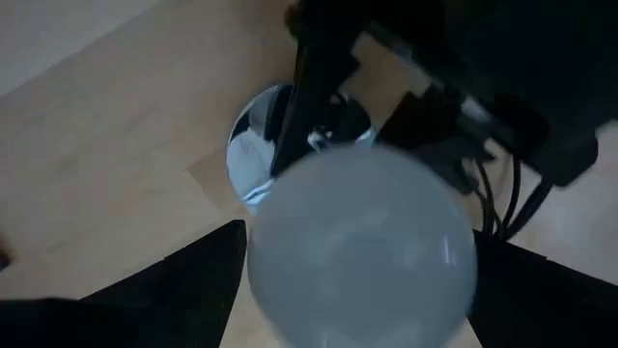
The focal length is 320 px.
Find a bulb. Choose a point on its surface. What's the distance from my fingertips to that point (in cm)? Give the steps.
Where the fingertips would meet: pixel (340, 229), depth ≈ 10.9 cm
Bulb: pixel (363, 257), depth ≈ 7.8 cm
Forward = object depth - fingertip depth = 7.8 - 10.9 = -3.1 cm
Right of the fingertips ≈ 0.3 cm
Down from the fingertips ≈ 0.2 cm
Distance = √(forward² + right² + down²) = √((-3.1)² + 0.3² + 0.2²) = 3.1 cm
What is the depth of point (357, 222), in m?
0.079
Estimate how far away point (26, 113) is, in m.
0.166
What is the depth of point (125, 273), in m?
0.208
